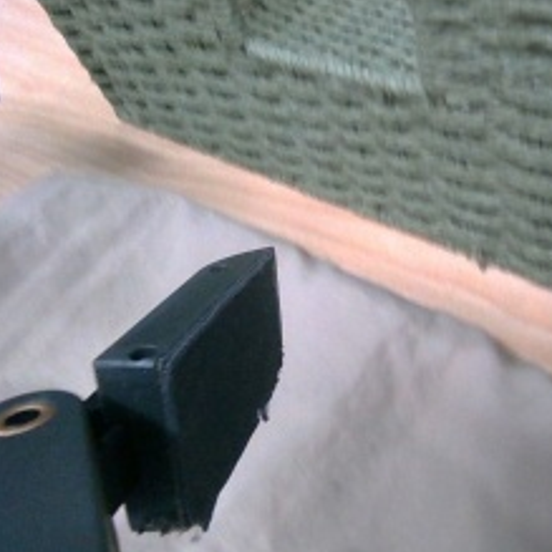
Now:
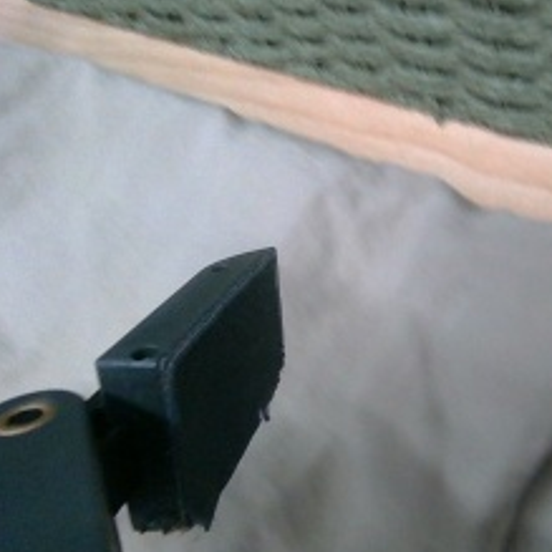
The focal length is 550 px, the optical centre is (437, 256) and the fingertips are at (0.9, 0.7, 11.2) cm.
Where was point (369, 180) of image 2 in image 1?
[423, 327]
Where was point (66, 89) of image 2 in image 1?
[164, 224]
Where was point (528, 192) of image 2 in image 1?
out of view
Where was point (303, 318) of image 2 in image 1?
[367, 454]
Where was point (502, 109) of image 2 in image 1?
[539, 263]
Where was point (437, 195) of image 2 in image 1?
[481, 345]
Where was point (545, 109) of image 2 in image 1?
out of view
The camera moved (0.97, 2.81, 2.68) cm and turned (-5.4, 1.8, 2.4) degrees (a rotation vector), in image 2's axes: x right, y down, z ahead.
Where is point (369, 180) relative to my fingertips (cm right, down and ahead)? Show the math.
Match in image 1: (423, 327)
Lens distortion: small
Without the rotation = (423, 327) rotated by (5.4, -1.8, -2.4) degrees = (408, 276)
Parallax in y = 276 - 180 = 96 px
Pixels from centre = 276 - 256 = 20 px
Depth = (focal length * move down - pixels from centre * move ahead) / parallax = (550 * 2.81 - 20 * 2.68) / 96 = (1545.5 - 53.6) / 96 = 1491.9 / 96 = 15.5 cm
Right of the camera = (x - centre x) * depth / focal length = (369 - 437) * 15.5 / 550 = -1.9 cm
Down from the camera = (y - centre y) * depth / focal length = (180 - 256) * 15.5 / 550 = -2.1 cm
From the fingertips = (right, down, depth) - fingertips = (-1.9, -2.1, 15.5) - (0.9, 0.7, 11.2) = (-2.8, -2.8, 4.3) cm
Is that point where the fingertips would close? no
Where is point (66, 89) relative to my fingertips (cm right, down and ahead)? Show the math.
Match in image 1: (164, 224)
Lens distortion: small
Without the rotation = (164, 224) rotated by (5.4, -1.8, -2.4) degrees = (137, 183)
Parallax in y = 183 - 89 = 94 px
Pixels from centre = 183 - 256 = -73 px
Depth = (focal length * move down - pixels from centre * move ahead) / parallax = (550 * 2.81 - (-73) * 2.68) / 94 = (1545.5 - (-195.64)) / 94 = 1741.14 / 94 = 18.5 cm
Right of the camera ~ -12.6 cm
Down from the camera ~ -5.7 cm
From the fingertips = (right, down, depth) - fingertips = (-12.6, -5.7, 18.5) - (0.9, 0.7, 11.2) = (-13.5, -6.4, 7.3) cm
Is that point where the fingertips would close? no
